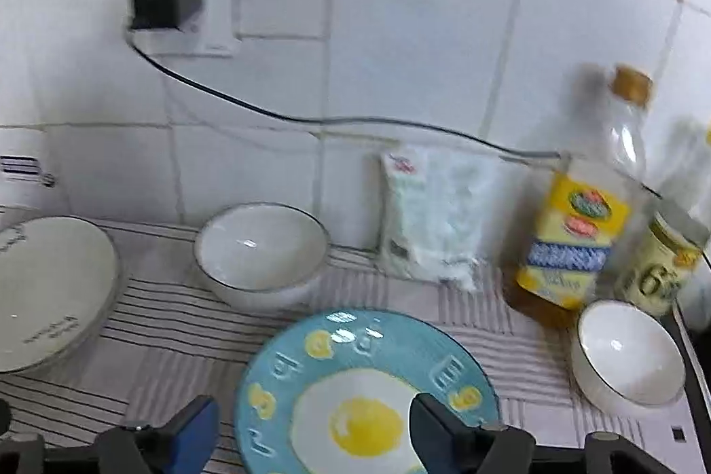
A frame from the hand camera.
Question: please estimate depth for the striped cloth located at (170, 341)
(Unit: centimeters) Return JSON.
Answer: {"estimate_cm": 44.3}

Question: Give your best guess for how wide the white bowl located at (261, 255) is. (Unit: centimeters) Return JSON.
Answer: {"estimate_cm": 11.8}

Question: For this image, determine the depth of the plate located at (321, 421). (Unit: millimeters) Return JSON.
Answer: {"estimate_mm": 378}

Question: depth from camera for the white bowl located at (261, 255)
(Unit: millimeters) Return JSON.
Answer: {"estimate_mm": 494}

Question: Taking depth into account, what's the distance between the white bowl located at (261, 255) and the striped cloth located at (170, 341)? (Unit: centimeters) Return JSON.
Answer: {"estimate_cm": 12.3}

